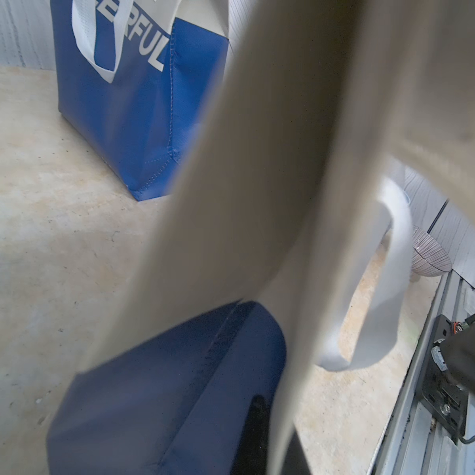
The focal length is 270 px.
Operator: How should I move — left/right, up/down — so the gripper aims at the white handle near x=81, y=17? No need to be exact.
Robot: 7 inches to the left, 6 inches up
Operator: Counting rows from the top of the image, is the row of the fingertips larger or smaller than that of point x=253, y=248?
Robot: Larger
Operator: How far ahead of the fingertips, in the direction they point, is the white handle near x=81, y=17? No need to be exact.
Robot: Around 11 inches
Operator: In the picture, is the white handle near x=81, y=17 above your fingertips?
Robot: Yes
